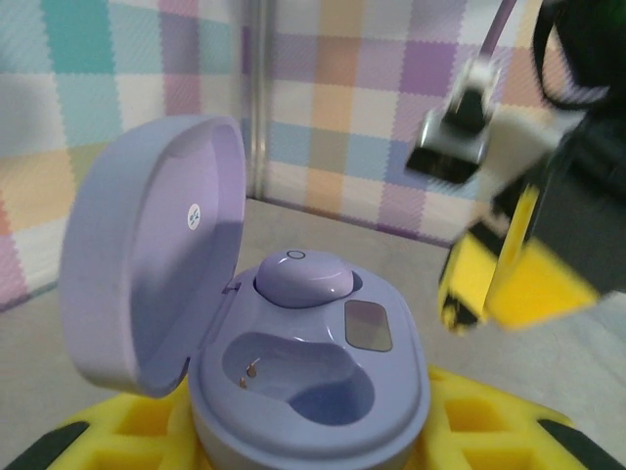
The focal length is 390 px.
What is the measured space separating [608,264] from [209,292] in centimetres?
15.9

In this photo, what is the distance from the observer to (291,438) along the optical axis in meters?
0.048

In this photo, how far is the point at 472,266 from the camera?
242mm

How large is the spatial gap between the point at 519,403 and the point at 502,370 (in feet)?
1.343

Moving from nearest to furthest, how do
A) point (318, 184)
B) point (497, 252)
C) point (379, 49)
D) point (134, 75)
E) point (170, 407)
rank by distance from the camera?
1. point (170, 407)
2. point (497, 252)
3. point (134, 75)
4. point (379, 49)
5. point (318, 184)

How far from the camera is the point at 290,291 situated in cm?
7.8

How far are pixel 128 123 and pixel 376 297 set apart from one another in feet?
1.925

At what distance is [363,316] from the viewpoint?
0.075m

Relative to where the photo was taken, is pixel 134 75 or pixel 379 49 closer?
pixel 134 75

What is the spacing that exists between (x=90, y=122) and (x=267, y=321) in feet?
1.798

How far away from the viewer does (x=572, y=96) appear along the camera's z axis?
0.609m

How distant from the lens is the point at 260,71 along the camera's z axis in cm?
79.4

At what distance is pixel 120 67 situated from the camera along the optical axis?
532 mm

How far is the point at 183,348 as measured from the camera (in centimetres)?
6.9

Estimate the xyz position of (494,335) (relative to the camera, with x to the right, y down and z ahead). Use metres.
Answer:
(0.231, 0.122, 0.472)

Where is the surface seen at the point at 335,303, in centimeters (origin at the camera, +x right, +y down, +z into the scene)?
(0.6, 1.4, 7.9)

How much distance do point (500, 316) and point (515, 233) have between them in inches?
1.51

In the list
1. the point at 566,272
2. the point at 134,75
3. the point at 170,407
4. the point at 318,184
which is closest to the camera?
the point at 170,407

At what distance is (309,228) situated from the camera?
0.730m

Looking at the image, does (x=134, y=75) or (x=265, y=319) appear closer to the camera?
(x=265, y=319)

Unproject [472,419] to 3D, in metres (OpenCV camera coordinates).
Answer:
(0.029, 0.032, 0.067)

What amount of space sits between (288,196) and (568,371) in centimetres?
63.4

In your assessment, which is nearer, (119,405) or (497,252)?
(119,405)
